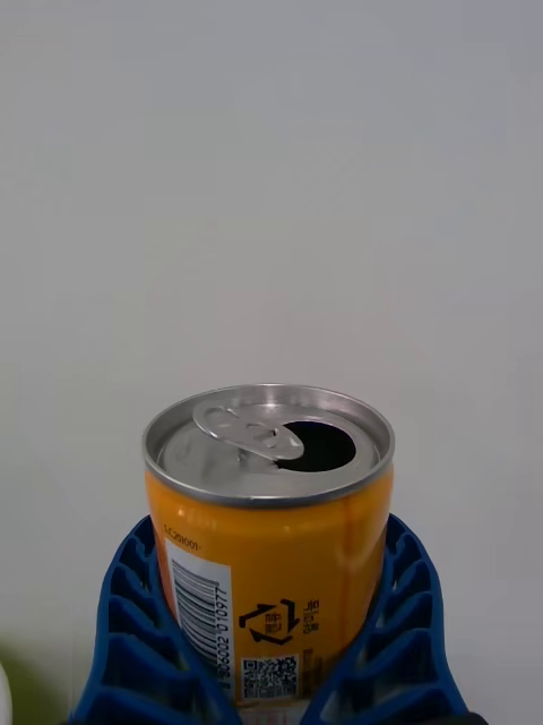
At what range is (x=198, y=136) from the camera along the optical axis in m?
0.19

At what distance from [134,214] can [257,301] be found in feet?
0.22

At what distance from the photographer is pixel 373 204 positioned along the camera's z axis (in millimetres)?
192

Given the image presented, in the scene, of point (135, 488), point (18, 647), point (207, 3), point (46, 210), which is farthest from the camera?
point (18, 647)

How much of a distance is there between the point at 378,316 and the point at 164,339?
0.329 ft

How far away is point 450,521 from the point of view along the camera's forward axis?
22.3 cm

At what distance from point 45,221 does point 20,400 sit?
0.295ft

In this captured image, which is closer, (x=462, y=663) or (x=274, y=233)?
(x=274, y=233)

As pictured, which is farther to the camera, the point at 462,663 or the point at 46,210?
the point at 462,663

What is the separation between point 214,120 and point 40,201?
0.286ft

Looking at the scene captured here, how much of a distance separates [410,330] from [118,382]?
0.14m

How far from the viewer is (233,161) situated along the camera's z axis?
0.19 m

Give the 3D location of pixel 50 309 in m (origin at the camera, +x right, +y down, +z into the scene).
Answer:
(-0.104, -0.027, 0.213)

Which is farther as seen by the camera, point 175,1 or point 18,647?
point 18,647

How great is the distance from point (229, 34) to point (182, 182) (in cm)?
6.2

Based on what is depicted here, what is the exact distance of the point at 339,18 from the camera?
0.584 ft

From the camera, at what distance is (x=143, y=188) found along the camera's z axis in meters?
0.20

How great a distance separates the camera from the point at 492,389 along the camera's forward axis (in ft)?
0.68

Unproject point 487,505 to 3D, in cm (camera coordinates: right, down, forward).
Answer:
(11.0, 7.0, 22.0)

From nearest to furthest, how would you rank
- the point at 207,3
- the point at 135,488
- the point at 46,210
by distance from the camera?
1. the point at 207,3
2. the point at 46,210
3. the point at 135,488

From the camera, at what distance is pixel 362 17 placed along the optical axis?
0.18 meters

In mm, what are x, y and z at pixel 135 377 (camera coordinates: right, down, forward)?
(-64, 6, 217)

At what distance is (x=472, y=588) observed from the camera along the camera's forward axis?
23.7 centimetres
